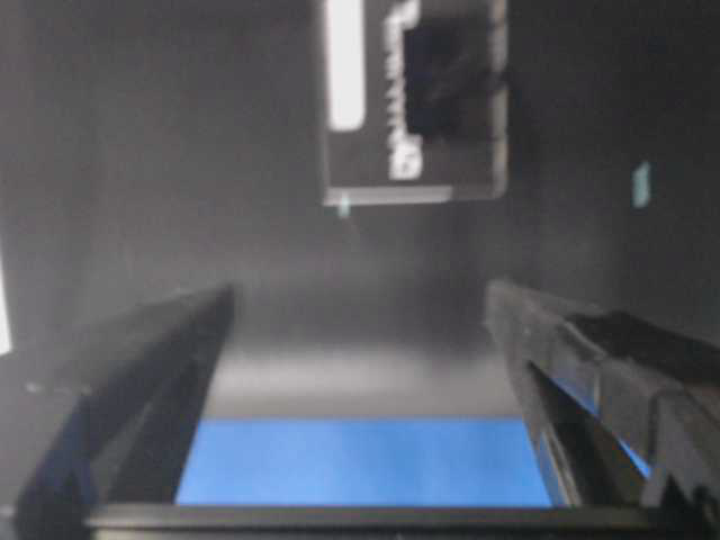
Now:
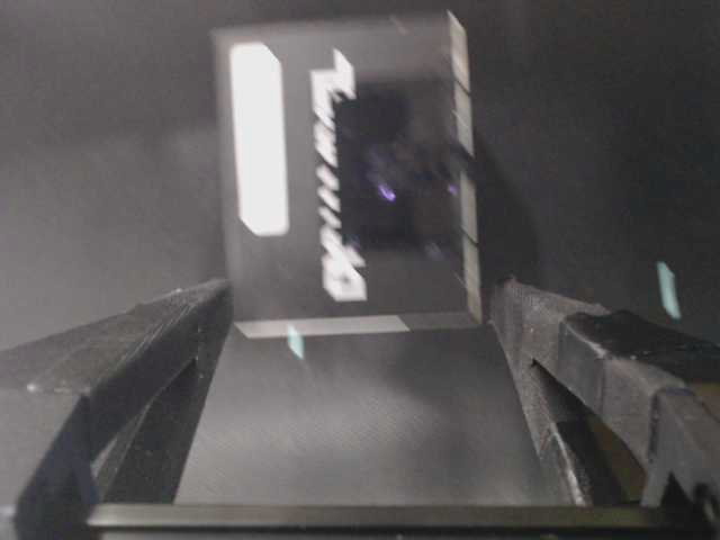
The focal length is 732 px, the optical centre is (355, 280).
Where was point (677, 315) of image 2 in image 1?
[644, 211]
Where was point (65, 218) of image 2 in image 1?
[165, 90]
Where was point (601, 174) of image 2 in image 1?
[601, 93]
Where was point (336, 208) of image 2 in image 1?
[402, 106]
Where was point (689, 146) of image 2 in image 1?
[673, 77]
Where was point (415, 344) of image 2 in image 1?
[438, 216]
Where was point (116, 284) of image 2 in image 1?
[204, 147]
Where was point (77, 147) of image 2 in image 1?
[177, 31]
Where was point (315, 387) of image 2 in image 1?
[357, 243]
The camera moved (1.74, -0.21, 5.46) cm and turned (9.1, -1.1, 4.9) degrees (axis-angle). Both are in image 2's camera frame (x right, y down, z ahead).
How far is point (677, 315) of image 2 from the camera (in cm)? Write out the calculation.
Match in image 1: (644, 211)
Lens distortion: small
With the camera's turn undone = (644, 211) rotated by (-9.1, 1.1, -4.9) degrees = (657, 302)
Shift in x = 657 − 677 = -20 px
Pixels from centre = 657 − 355 = 302 px
Depth = (focal length × move right − pixels from centre × move ahead) ÷ shift = (732 × 1.74 − 302 × 5.46) ÷ (-20) = (1273.68 − 1648.92) ÷ (-20) = -375.24 ÷ (-20) = 18.8 cm
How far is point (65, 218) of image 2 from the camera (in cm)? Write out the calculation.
Match in image 1: (165, 90)
Lens distortion: small
With the camera's turn undone = (165, 90) rotated by (-9.1, 1.1, -4.9) degrees = (175, 226)
Shift in x = 175 − 65 = 110 px
Pixels from centre = 175 − 355 = -180 px
Depth = (focal length × move right − pixels from centre × move ahead) ÷ shift = (732 × 1.74 − (-180) × 5.46) ÷ 110 = (1273.68 − (-982.8)) ÷ 110 = 2256.48 ÷ 110 = 20.5 cm
